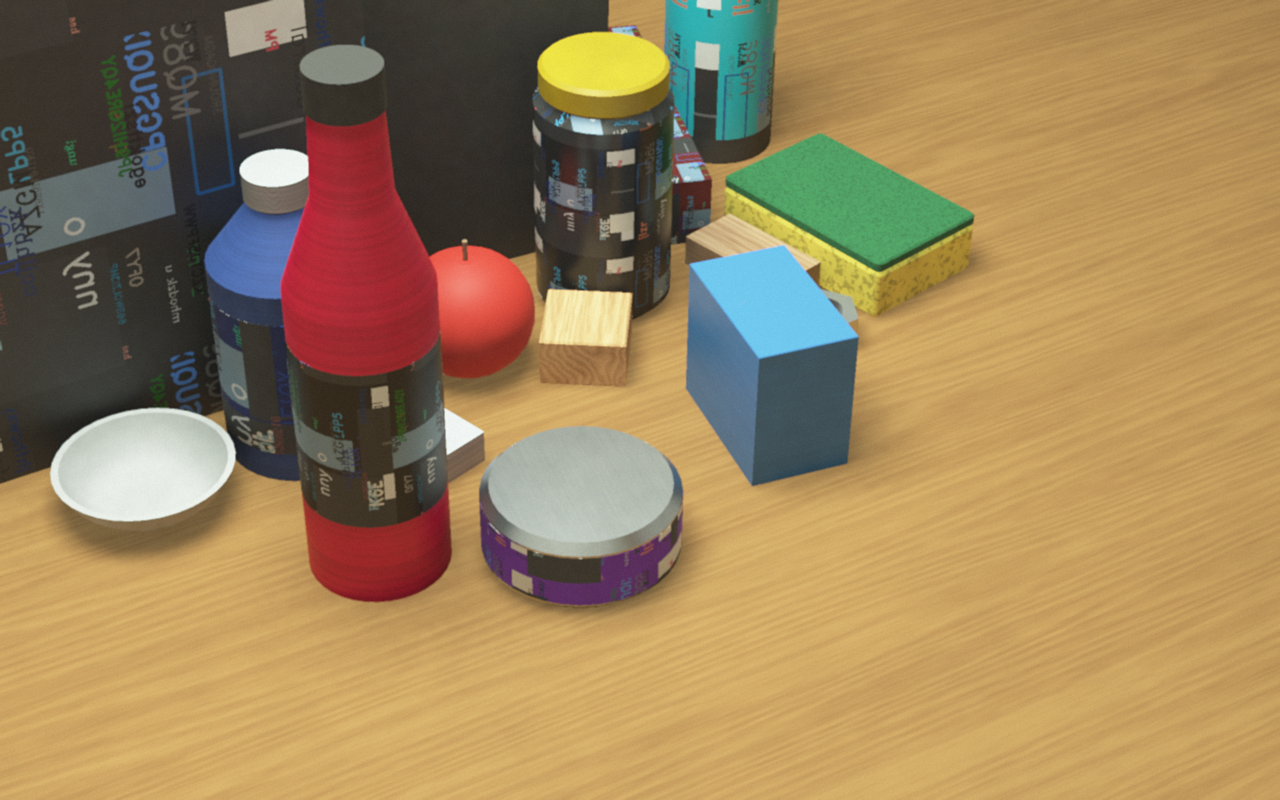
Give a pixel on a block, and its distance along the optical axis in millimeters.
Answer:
(770,364), 905 millimeters

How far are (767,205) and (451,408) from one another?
0.20m

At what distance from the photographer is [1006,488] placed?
37.14 inches

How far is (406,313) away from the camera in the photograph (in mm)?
802

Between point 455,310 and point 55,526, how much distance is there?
0.651ft

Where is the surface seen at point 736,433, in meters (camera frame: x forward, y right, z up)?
(0.946, 0.043, -0.015)

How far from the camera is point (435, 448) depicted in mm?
852

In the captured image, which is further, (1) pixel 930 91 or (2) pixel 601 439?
(1) pixel 930 91

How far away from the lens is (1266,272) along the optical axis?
3.563 feet

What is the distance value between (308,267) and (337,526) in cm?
11.8

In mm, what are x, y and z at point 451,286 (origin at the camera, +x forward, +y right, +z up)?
(969, -85, 51)

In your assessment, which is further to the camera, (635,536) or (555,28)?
(555,28)

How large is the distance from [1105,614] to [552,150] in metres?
0.33

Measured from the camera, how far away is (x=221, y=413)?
3.216ft

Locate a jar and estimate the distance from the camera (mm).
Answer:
(604, 168), 982 mm

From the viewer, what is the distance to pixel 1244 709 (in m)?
0.83

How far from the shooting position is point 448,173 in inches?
40.98

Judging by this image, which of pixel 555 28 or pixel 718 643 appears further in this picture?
pixel 555 28

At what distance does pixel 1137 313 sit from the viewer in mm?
1055
